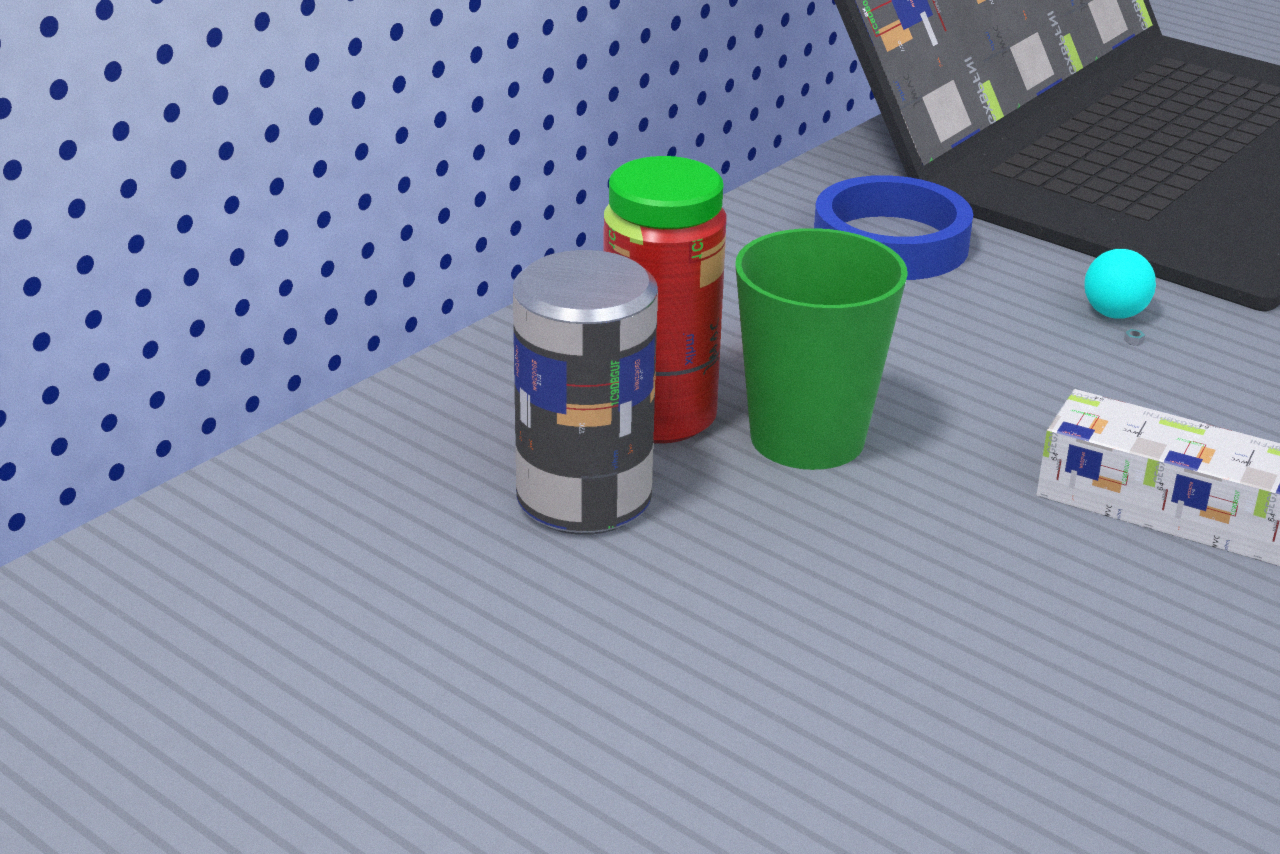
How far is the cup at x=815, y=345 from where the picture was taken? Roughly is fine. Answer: 0.91 m
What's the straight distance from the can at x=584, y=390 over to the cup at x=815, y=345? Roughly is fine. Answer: 0.12 m
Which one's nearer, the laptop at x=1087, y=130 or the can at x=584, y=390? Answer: The can
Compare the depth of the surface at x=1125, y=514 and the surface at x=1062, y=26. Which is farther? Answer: The surface at x=1062, y=26
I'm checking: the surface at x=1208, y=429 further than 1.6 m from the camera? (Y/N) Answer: N
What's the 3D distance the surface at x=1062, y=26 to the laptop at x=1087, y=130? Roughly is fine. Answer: 0.11 m
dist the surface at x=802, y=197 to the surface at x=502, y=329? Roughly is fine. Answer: 0.26 m
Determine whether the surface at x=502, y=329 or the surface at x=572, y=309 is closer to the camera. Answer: The surface at x=572, y=309
